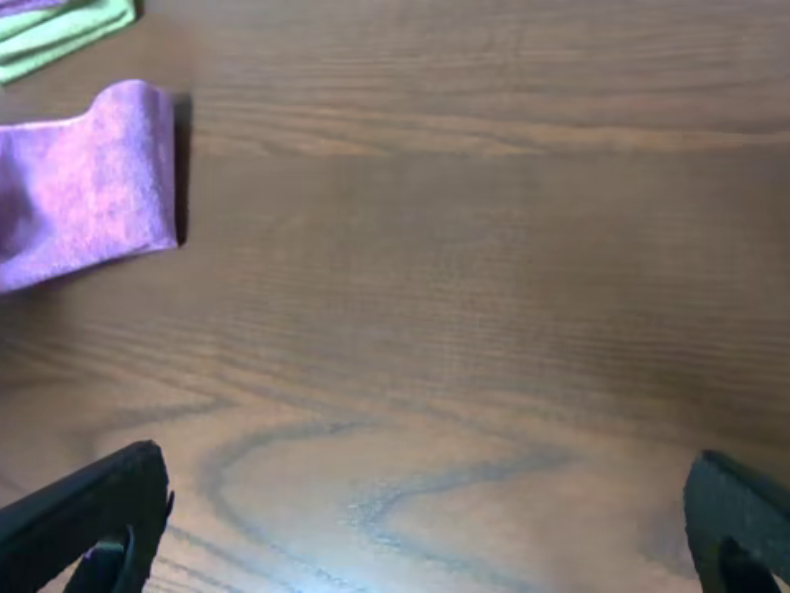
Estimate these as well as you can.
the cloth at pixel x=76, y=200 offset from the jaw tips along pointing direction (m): 0.290
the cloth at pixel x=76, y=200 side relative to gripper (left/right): left
